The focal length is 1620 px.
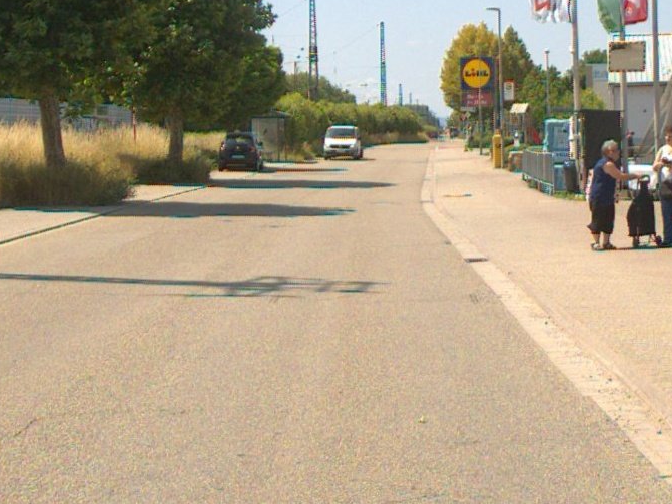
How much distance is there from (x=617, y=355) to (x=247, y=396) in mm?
3044

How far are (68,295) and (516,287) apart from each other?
4.68 metres

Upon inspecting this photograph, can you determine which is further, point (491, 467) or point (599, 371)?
point (599, 371)

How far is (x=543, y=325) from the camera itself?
13.7 meters

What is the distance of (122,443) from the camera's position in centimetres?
833

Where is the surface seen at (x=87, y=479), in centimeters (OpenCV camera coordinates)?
(-111, 97, 736)

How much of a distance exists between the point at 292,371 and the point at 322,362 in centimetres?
47

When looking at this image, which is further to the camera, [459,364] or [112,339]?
[112,339]

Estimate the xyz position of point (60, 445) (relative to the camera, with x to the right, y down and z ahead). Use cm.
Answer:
(-139, 93, 830)

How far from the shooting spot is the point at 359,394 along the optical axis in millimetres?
9863

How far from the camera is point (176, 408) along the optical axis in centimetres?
929

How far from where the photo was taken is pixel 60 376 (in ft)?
35.3

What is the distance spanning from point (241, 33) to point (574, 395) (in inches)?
1765

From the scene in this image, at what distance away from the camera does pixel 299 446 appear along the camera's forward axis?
8239 millimetres

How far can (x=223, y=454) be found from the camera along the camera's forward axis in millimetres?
8059

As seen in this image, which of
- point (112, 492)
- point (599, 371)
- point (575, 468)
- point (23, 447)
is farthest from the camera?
point (599, 371)

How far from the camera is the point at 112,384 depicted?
10.4 metres

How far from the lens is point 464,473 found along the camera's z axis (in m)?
7.55

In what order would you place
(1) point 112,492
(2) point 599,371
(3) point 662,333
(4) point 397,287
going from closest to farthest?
(1) point 112,492 → (2) point 599,371 → (3) point 662,333 → (4) point 397,287

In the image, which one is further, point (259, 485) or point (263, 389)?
point (263, 389)

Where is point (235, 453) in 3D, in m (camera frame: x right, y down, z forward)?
(-0.49, 0.94, 8.03)

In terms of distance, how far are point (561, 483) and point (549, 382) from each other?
3.10 metres

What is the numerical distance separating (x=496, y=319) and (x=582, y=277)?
3.85 meters
